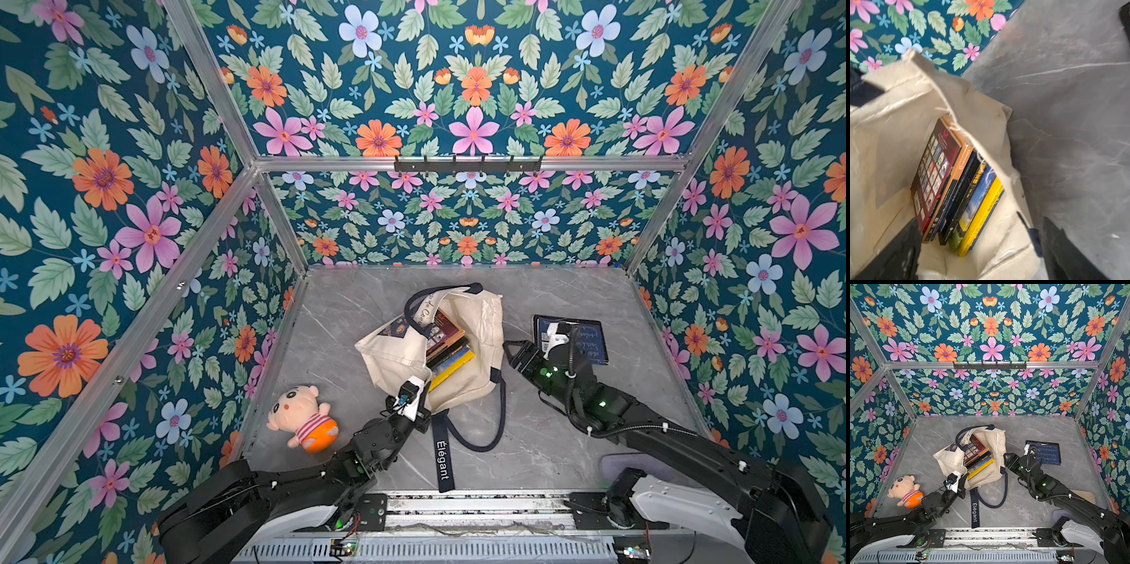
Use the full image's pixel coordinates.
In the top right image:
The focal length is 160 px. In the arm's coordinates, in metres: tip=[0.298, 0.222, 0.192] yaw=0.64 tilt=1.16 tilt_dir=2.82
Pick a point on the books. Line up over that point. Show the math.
Books: pixel (957, 192)
Going straight down, the gripper lands at: (1092, 217)
Offset right in the picture ≈ -0.175 m
Offset up in the picture ≈ 0.033 m
Picture right, in the arm's axes = (cos(yaw), sin(yaw)) = (cos(0.64), sin(0.64)) = (0.802, 0.597)
Picture up, in the arm's axes = (-sin(yaw), cos(yaw)) = (-0.597, 0.802)
Move = offset right × picture right + offset up × picture up = -0.175 × (0.802, 0.597) + 0.033 × (-0.597, 0.802) = (-0.160, -0.078) m
Goal = tip + move = (0.298, 0.222) + (-0.160, -0.078) = (0.138, 0.144) m
Length of the move = √((-0.160)² + (-0.078)²) = 0.178 m
Already lined up (within 0.02 m)? 0.178 ≥ 0.02, so no
